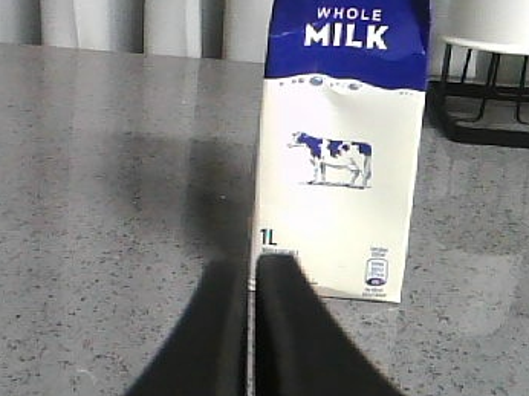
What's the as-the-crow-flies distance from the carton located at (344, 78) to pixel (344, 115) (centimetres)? 1.7 centimetres
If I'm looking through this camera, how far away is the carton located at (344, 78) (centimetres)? 32.4 centimetres
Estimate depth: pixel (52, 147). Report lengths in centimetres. 51.3 centimetres
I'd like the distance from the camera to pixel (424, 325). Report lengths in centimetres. 35.0 centimetres
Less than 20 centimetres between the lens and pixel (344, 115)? No
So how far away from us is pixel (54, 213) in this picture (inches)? 16.7 inches
